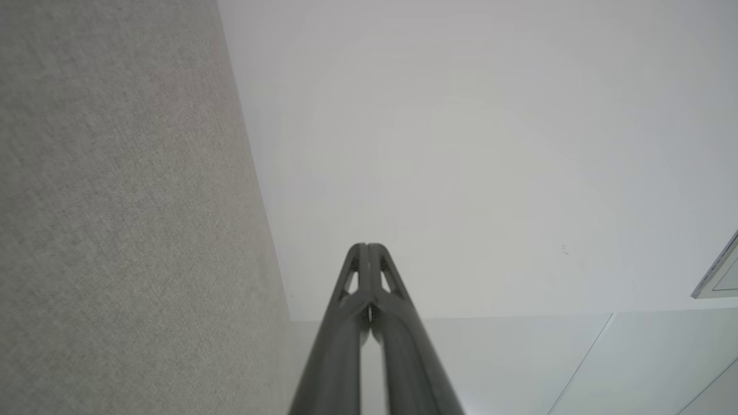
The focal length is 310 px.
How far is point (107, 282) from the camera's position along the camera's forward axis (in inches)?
6.62

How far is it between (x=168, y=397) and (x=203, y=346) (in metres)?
0.048

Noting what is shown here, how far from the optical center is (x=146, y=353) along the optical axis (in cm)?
19.5

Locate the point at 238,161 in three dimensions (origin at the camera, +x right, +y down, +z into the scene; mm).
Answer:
(-146, -52, 347)

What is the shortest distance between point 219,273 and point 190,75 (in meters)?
0.175

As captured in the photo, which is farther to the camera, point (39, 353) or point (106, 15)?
point (106, 15)

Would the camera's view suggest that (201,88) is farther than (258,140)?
No

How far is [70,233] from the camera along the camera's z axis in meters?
0.148

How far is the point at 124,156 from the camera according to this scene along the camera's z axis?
18.1cm

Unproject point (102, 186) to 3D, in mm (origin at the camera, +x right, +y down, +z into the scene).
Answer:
(-145, -12, 166)

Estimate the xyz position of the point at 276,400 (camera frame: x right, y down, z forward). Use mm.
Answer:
(-136, 283, 454)

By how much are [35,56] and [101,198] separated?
0.072 m

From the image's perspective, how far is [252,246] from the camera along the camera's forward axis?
372mm

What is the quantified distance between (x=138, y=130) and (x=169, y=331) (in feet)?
0.456

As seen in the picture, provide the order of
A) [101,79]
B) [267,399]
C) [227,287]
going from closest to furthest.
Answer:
[101,79]
[227,287]
[267,399]

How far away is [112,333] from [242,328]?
0.572 feet

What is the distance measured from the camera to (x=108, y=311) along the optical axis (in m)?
0.168

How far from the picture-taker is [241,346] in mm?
330

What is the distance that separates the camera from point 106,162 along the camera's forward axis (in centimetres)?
16.8

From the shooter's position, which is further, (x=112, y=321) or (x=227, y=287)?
(x=227, y=287)

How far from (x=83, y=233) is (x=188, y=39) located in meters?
0.180

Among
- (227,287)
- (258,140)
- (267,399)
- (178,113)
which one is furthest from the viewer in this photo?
(258,140)

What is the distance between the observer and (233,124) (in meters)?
0.338
